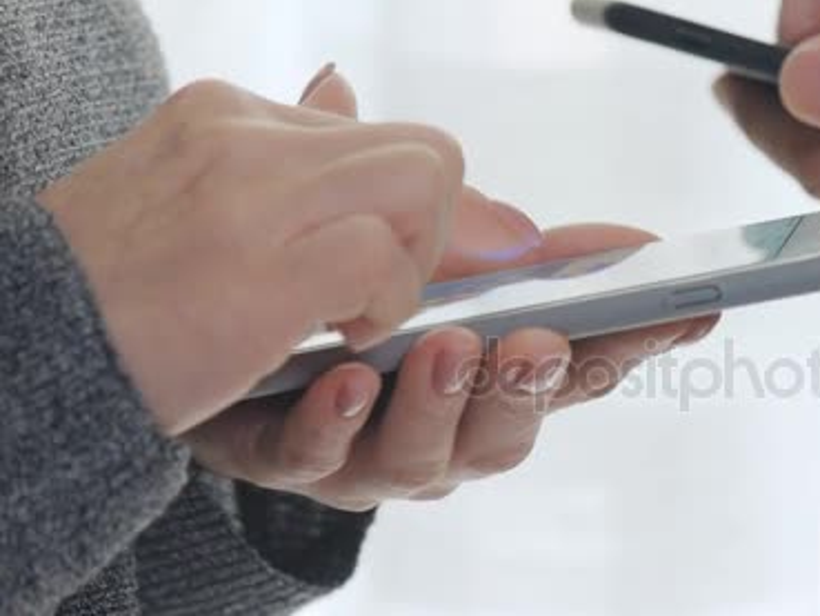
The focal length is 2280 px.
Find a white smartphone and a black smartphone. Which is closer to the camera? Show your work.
White smartphone: at (625, 287), depth ~ 43.1 cm
Black smartphone: at (685, 36), depth ~ 54.6 cm
Depths: 43.1 < 54.6
Closer: white smartphone
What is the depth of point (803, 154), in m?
0.577
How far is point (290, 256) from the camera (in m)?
0.372
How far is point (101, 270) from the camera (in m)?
0.370
